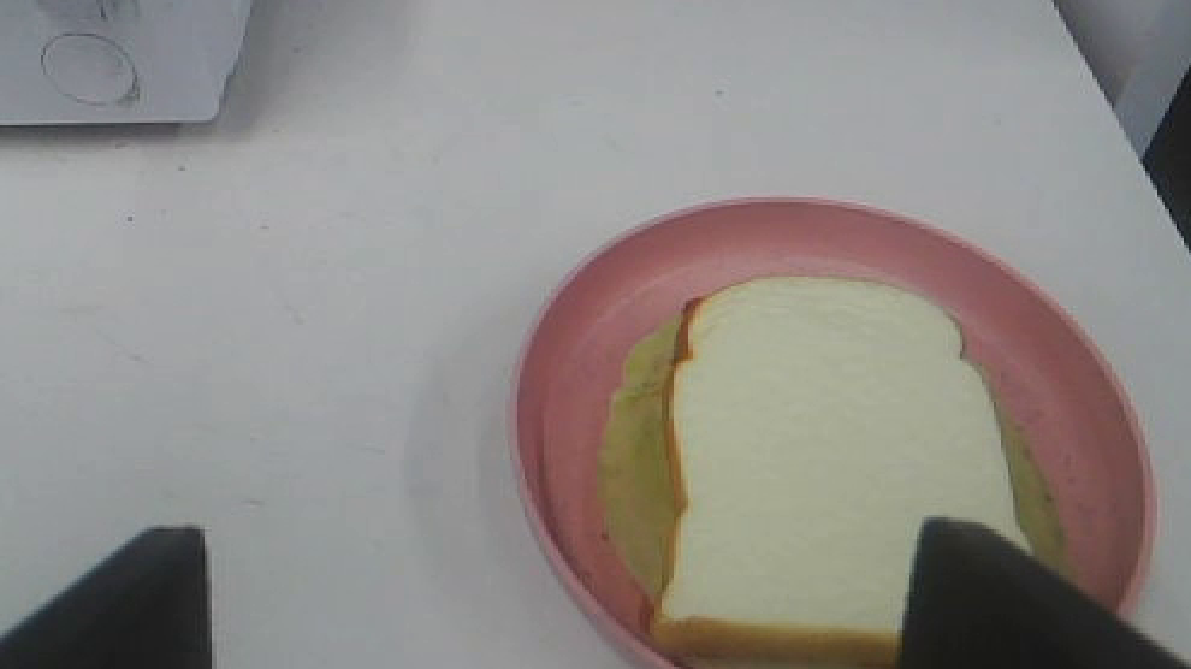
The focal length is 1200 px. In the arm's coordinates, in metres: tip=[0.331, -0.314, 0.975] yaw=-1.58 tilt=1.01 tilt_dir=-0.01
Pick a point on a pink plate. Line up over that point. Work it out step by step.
Pink plate: pixel (583, 371)
Where the gripper would land: below the picture
Gap right in the picture ≈ 0.018 m
Gap up in the picture ≈ 0.192 m
Picture right, in the arm's axes = (cos(yaw), sin(yaw)) = (cos(-1.58), sin(-1.58)) = (-0.009, -1.000)
Picture up, in the arm's axes = (-sin(yaw), cos(yaw)) = (1.000, -0.009)
Move = gap right · picture right + gap up · picture up = 0.018 · (-0.009, -1.000) + 0.192 · (1.000, -0.009) = (0.192, -0.020) m
Target = tip + move = (0.331, -0.314) + (0.192, -0.020) = (0.523, -0.334) m
Length of the move = √(0.192² + (-0.020)²) = 0.193 m
Lined up to begin with (within 0.02 m)? 0.193 ≥ 0.02, so no
